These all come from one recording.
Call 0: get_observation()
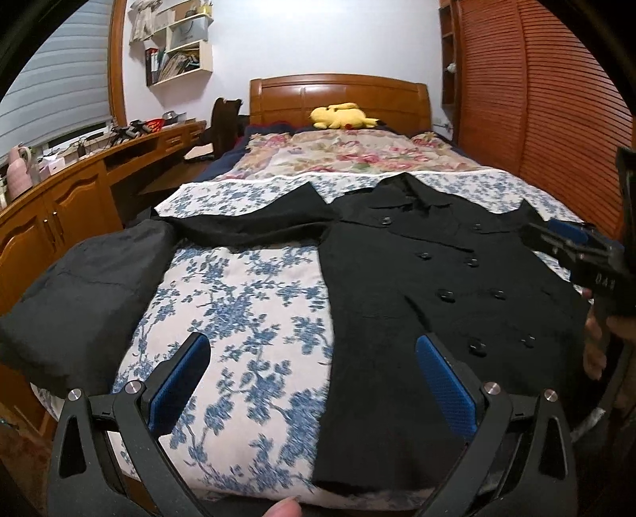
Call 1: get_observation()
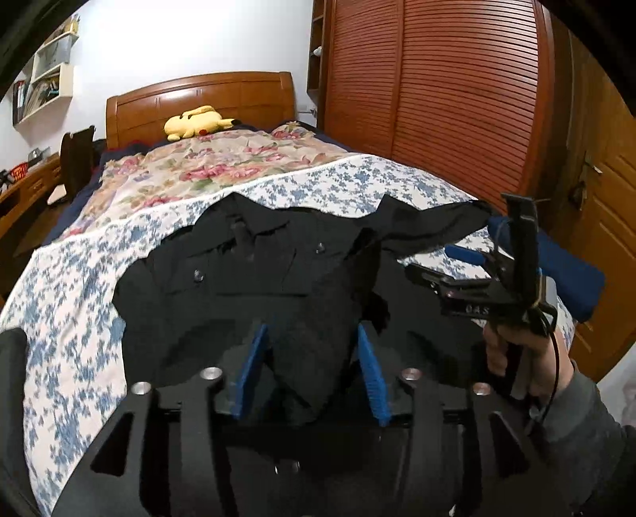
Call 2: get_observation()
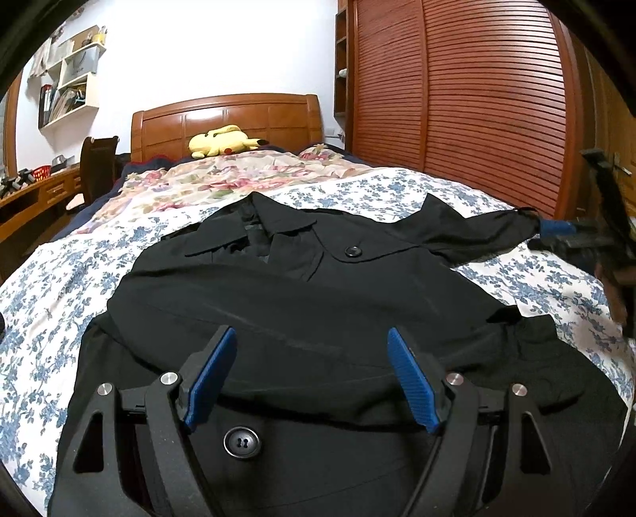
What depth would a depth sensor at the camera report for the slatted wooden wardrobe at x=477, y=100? About 56.9 centimeters.
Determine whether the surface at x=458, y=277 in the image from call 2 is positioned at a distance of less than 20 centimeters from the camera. No.
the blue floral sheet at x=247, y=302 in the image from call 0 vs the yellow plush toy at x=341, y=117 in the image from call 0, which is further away The yellow plush toy is the farther one.
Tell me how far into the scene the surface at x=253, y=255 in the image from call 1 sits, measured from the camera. I'd say 41.2 centimeters.
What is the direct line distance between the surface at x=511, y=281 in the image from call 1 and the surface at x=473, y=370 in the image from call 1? ~12.6 centimeters
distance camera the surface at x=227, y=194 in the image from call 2 Roughly 67.9 centimeters.
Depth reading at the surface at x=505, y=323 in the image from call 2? Approximately 18.9 centimeters.
